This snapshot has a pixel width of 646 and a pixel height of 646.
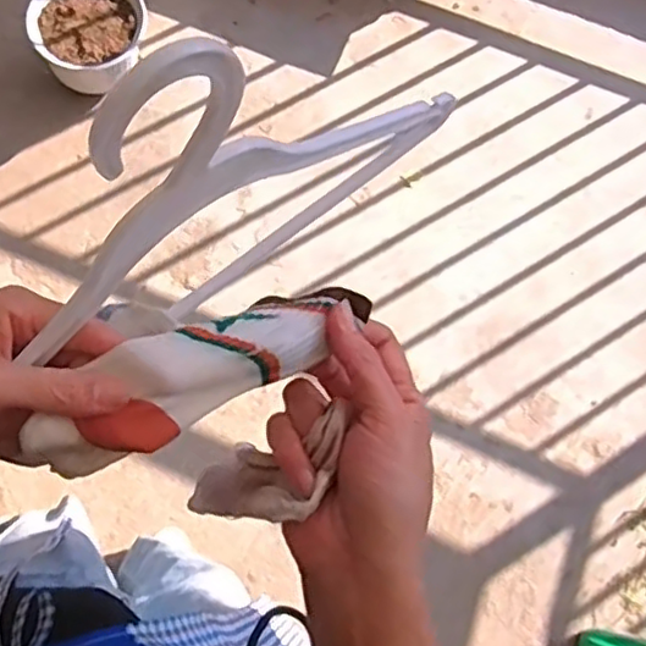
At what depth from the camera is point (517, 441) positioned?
1536 mm

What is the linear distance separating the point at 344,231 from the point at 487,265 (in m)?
0.297

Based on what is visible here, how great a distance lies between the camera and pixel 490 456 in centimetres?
152.0

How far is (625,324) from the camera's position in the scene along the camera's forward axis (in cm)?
162.9

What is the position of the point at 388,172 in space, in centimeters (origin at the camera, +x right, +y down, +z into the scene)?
(13.0, -32.6, 160.3)

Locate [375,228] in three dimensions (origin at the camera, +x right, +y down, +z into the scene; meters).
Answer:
(0.099, -0.203, 1.579)

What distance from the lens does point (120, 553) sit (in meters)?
1.337

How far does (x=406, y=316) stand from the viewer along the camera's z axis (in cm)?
155.6

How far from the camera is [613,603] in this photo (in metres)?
1.475

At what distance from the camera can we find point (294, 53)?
5.606 ft

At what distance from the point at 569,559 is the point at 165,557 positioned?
763 millimetres

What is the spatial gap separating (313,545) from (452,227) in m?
1.337

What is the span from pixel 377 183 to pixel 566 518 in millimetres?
729

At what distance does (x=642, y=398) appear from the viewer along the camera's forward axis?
5.241ft

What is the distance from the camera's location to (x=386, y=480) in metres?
0.343

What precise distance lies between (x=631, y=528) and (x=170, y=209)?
1.425 metres

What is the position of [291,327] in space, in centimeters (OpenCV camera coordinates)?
(-1.8, 0.1, 36.8)

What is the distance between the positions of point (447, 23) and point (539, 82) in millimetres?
242
